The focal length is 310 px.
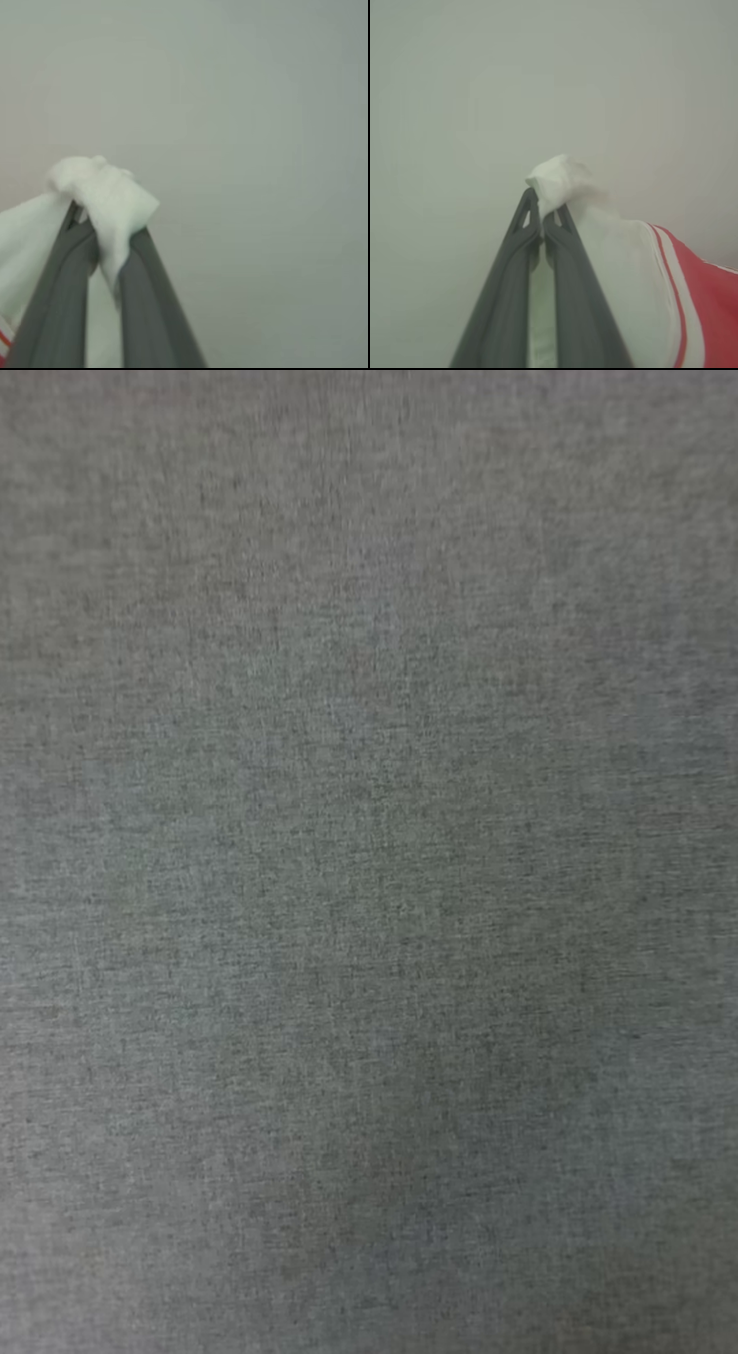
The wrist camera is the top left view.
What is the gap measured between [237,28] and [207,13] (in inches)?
1.14

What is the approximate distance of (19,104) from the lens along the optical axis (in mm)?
276

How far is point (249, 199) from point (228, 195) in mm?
20

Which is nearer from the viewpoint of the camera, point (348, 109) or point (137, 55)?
point (137, 55)

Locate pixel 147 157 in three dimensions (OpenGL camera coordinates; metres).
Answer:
(-0.036, 0.027, -0.310)

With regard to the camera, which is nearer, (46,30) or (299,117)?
(46,30)

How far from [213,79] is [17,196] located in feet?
0.758

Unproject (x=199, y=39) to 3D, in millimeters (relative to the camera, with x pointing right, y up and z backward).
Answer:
(13, 128, -275)

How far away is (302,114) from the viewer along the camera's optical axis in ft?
1.039

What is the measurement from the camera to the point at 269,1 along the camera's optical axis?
0.868 feet

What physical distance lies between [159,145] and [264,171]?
104mm

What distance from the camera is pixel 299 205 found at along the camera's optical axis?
0.332 metres

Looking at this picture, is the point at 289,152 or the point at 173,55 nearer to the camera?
the point at 173,55

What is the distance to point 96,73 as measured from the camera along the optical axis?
27.7cm

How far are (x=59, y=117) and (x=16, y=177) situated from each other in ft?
0.268

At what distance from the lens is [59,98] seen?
11.05 inches

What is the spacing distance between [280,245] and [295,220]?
0.027m

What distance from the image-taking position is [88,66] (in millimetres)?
274

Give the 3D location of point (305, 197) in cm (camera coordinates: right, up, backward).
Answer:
(11.2, -1.2, -33.2)

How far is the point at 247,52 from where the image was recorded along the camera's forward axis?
0.934ft

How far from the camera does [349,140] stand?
329 millimetres
